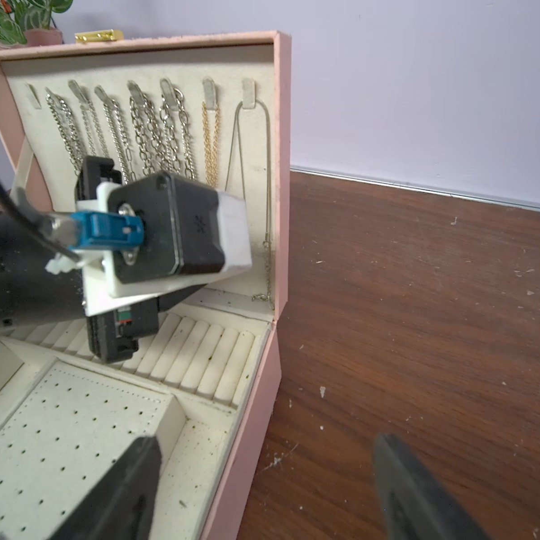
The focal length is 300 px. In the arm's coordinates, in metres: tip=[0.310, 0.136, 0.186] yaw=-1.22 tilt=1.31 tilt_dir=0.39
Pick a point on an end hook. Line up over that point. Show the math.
End hook: pixel (248, 95)
Where the gripper would land: below the picture
Gap right in the picture ≈ 0.000 m
Gap up in the picture ≈ 0.155 m
Picture right, in the arm's axes = (cos(yaw), sin(yaw)) = (cos(-1.22), sin(-1.22)) = (0.344, -0.939)
Picture up, in the arm's axes = (-sin(yaw), cos(yaw)) = (0.939, 0.344)
Move = gap right * picture right + gap up * picture up = 0.000 * (0.344, -0.939) + 0.155 * (0.939, 0.344) = (0.146, 0.053) m
Target = tip + move = (0.310, 0.136) + (0.146, 0.053) = (0.456, 0.189) m
Length of the move = sqrt(0.146^2 + 0.053^2) = 0.155 m
Lined up already (within 0.02 m)? 0.155 >= 0.02, so no
